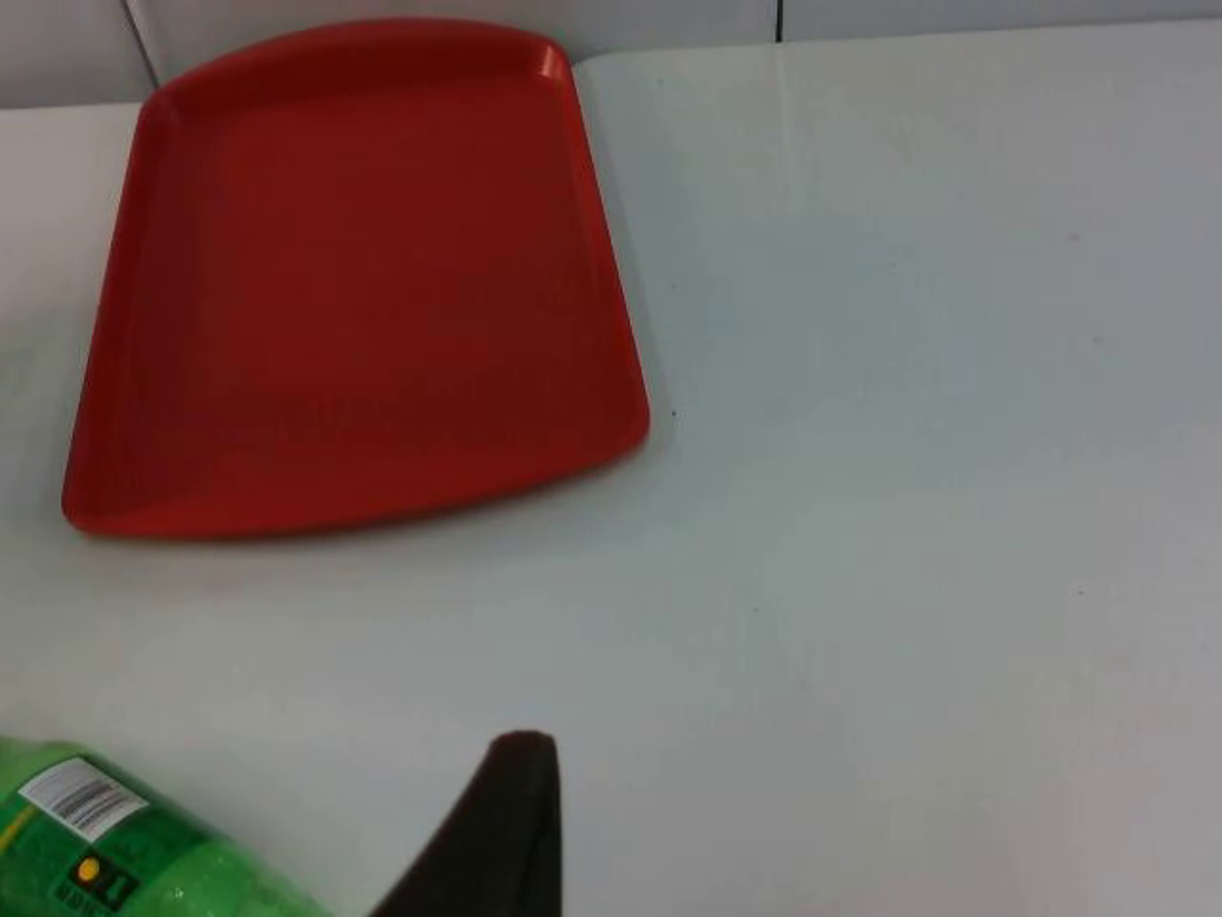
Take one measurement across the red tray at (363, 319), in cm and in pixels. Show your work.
True size ≈ 25.5 cm
Opposite edges: (98, 314), (605, 233)
Size in the image = √((605 − 98)² + (314 − 233)²) = 513 px
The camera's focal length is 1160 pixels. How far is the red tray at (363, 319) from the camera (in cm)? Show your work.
Depth = focal length × true size / size in the image = 1160 × 25.5 / 513 = 57.7 cm
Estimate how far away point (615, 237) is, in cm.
61.1
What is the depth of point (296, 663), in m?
0.456
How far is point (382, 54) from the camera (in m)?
0.697
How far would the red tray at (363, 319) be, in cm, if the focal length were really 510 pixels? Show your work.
Depth = focal length × true size / size in the image = 510 × 25.5 / 513 = 25.4 cm
